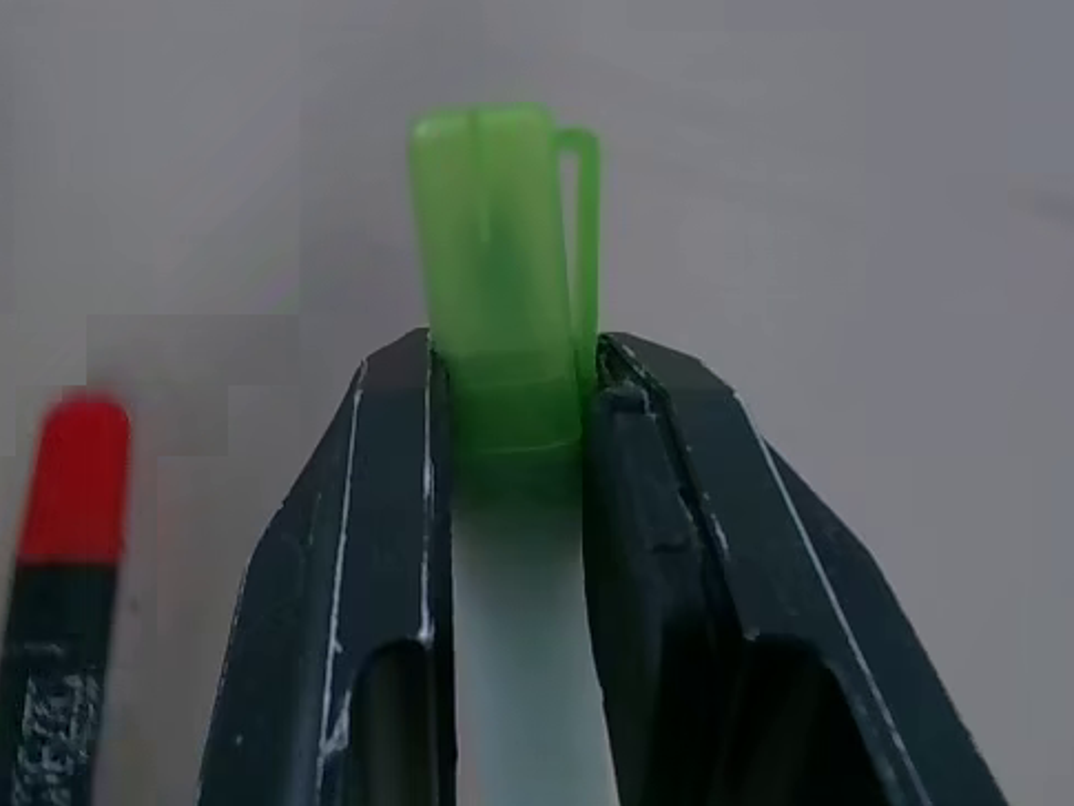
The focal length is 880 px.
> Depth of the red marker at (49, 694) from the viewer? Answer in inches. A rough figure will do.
5 inches
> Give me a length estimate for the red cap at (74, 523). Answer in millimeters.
29 millimeters
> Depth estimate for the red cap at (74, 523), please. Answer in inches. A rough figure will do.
6 inches
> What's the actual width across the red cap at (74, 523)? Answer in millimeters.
16 millimeters
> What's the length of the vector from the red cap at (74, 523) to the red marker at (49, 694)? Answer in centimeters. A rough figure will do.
3 centimeters
